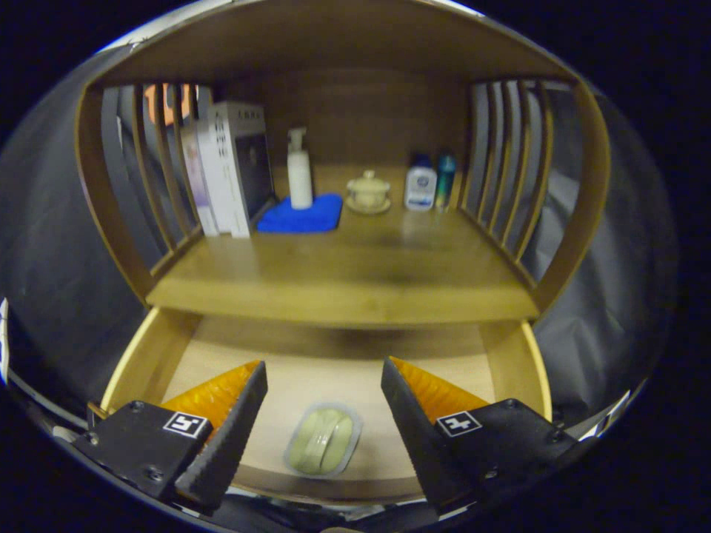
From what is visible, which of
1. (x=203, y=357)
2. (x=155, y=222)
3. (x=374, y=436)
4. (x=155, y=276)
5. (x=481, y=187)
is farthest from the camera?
(x=155, y=222)

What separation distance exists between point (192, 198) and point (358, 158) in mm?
332

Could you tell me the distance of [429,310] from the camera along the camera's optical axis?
24.7 centimetres

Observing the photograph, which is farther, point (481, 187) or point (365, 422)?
point (481, 187)

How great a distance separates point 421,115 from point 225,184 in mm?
400

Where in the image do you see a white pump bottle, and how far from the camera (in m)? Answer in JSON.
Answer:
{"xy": [299, 172], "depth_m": 0.414}

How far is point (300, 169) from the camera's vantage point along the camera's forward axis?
1.348 feet

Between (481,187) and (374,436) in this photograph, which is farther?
(481,187)

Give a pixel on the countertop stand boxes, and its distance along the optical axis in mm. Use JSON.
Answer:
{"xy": [229, 169], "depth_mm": 298}

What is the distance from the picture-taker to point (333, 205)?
1.473 feet

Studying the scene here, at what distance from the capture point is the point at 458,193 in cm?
48.5

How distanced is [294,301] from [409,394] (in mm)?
182

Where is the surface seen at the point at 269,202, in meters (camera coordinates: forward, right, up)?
(0.449, -0.172, 0.152)

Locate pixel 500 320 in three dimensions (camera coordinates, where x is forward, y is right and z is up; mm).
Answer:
(236, 173, -70)

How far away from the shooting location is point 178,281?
0.266 meters

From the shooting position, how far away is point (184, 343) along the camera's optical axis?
0.968 feet

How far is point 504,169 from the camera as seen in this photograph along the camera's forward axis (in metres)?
0.295

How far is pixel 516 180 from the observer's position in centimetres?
27.1

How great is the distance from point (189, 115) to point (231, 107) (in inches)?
3.80

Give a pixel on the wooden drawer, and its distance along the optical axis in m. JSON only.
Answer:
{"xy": [144, 363], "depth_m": 0.192}

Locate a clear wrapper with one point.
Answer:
(323,440)

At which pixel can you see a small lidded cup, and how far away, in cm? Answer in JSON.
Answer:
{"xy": [368, 192], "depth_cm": 41.3}

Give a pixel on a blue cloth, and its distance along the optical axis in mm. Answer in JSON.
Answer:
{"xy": [303, 215], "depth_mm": 399}
